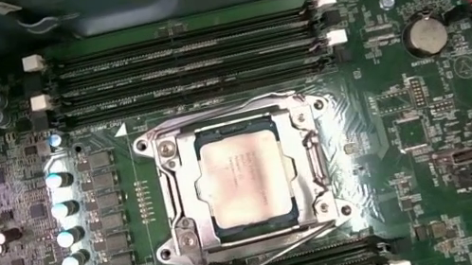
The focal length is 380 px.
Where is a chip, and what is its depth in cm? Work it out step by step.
Pixel: (243, 174)
Edges: (231, 137), (253, 223)
Size in the image = √((253 - 231)² + (223 - 137)²) = 89 px
True size ≈ 4.3 cm
Distance = focal length · true size / size in the image = 380 · 4.3 / 89 = 18.4 cm
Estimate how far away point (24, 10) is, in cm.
16.6
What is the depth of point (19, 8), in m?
0.157
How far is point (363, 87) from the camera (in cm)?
19.9
